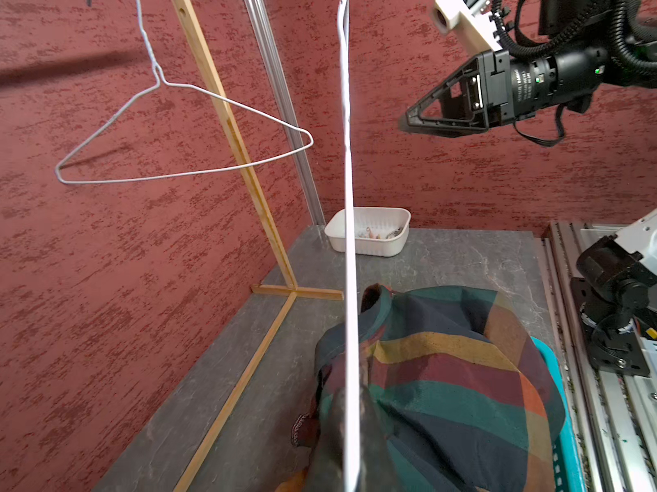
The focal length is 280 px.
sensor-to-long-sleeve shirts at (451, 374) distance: 24.6cm
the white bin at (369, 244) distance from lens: 76.4cm
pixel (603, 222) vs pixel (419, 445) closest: pixel (419, 445)
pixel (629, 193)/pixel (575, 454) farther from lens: pixel (629, 193)
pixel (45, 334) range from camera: 44.6cm
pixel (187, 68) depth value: 60.2cm
